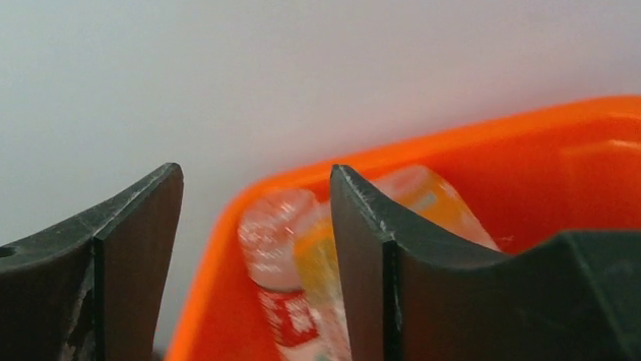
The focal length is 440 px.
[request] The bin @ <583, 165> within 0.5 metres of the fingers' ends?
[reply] yes
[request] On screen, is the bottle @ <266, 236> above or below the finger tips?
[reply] below
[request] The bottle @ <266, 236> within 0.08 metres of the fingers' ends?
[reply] no
